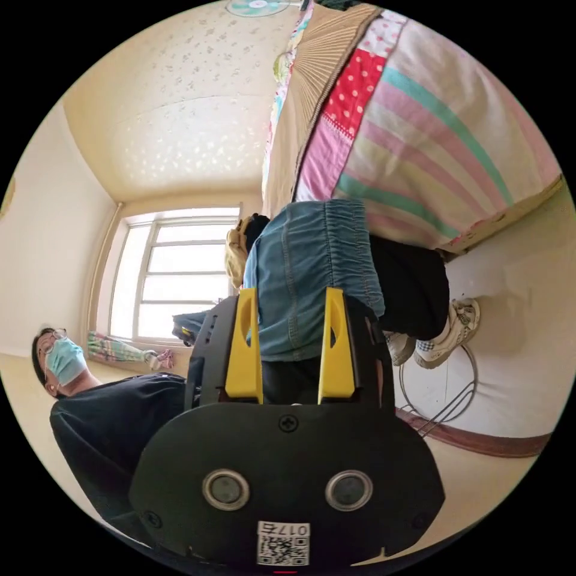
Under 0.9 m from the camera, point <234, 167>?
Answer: No.
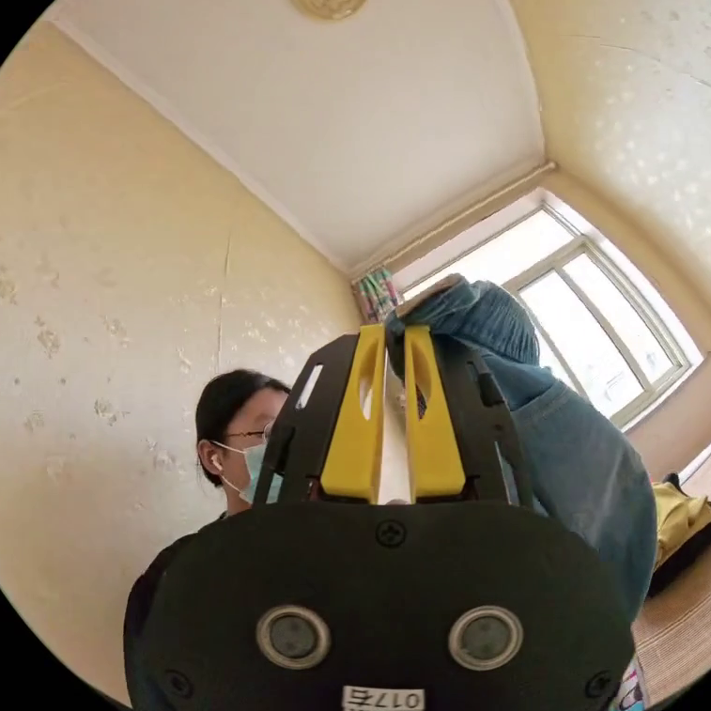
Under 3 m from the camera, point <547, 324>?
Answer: Yes.
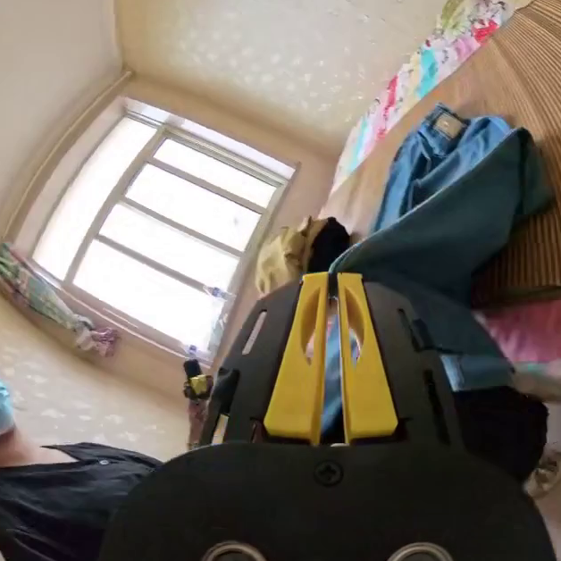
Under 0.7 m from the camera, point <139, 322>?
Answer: No.
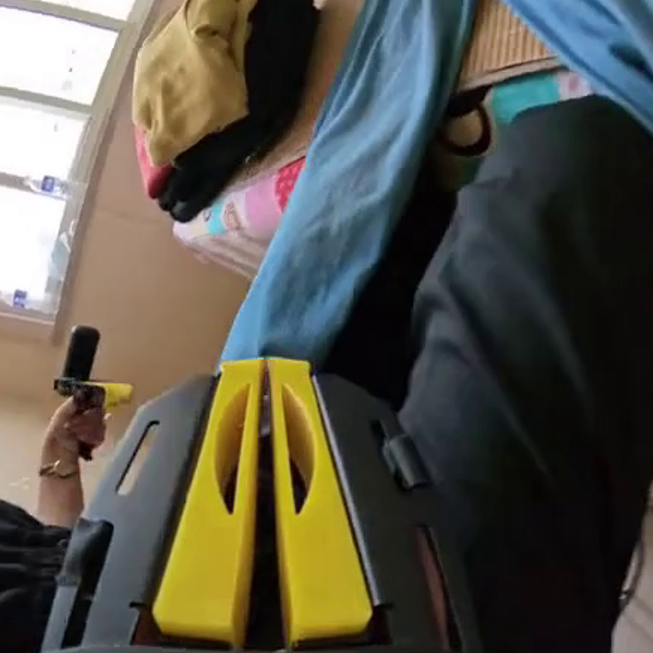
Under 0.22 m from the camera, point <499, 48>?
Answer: No.
